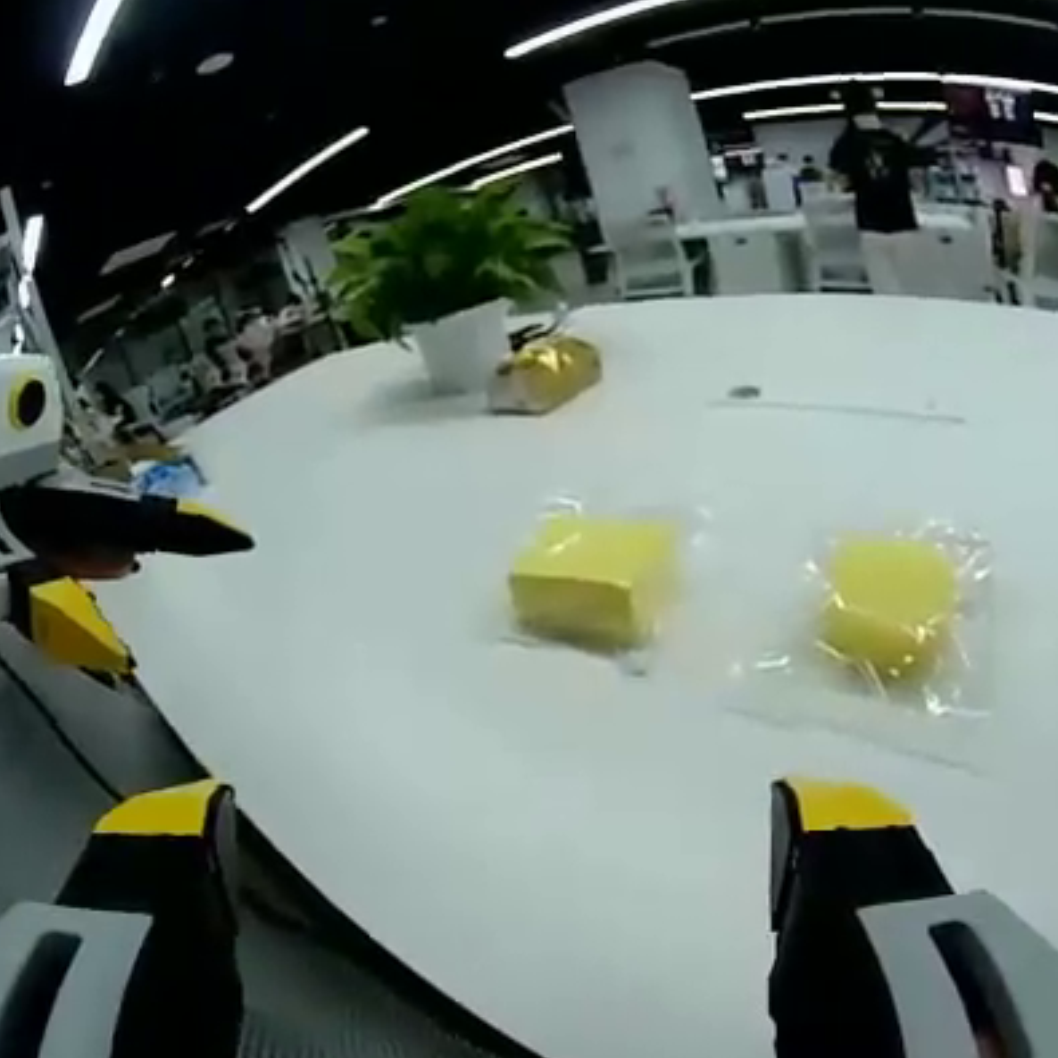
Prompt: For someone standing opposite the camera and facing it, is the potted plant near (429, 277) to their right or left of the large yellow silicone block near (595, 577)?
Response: right

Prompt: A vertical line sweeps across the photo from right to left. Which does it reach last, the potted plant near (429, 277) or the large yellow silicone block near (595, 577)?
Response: the potted plant

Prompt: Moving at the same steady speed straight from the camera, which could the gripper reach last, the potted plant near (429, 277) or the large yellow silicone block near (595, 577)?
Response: the potted plant

